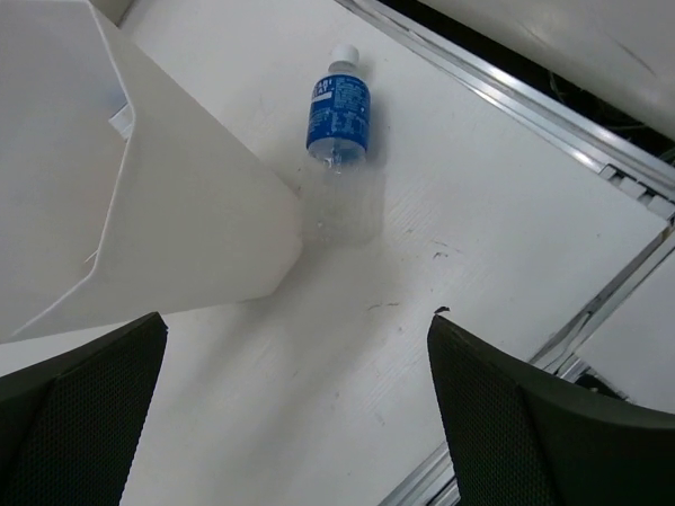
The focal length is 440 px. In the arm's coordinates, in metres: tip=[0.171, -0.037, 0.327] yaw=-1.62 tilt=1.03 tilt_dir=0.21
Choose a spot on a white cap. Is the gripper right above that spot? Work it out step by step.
White cap: at (343, 53)
Going straight down, the gripper lands at: (433, 321)
Offset right in the picture ≈ -0.092 m
Offset up in the picture ≈ 0.296 m
Picture right, in the arm's axes = (cos(yaw), sin(yaw)) = (cos(-1.62), sin(-1.62)) = (-0.049, -0.999)
Picture up, in the arm's axes = (-sin(yaw), cos(yaw)) = (0.999, -0.049)
Move = offset right · picture right + offset up · picture up = -0.092 · (-0.049, -0.999) + 0.296 · (0.999, -0.049) = (0.300, 0.077) m
Goal = tip + move = (0.171, -0.037) + (0.300, 0.077) = (0.471, 0.040) m
Distance to move = √(0.300² + 0.077²) = 0.310 m
Lined up (within 0.02 m)? 0.310 ≥ 0.02, so no
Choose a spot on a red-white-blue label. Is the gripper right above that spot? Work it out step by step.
Red-white-blue label: at (340, 96)
Going straight down, the gripper lands at: (433, 321)
Offset right in the picture ≈ -0.076 m
Offset up in the picture ≈ 0.218 m
Picture right, in the arm's axes = (cos(yaw), sin(yaw)) = (cos(-1.62), sin(-1.62)) = (-0.049, -0.999)
Picture up, in the arm's axes = (-sin(yaw), cos(yaw)) = (0.999, -0.049)
Move = offset right · picture right + offset up · picture up = -0.076 · (-0.049, -0.999) + 0.218 · (0.999, -0.049) = (0.222, 0.065) m
Goal = tip + move = (0.171, -0.037) + (0.222, 0.065) = (0.393, 0.028) m
Distance to move = √(0.222² + 0.065²) = 0.231 m
Lined up (within 0.02 m)? 0.231 ≥ 0.02, so no
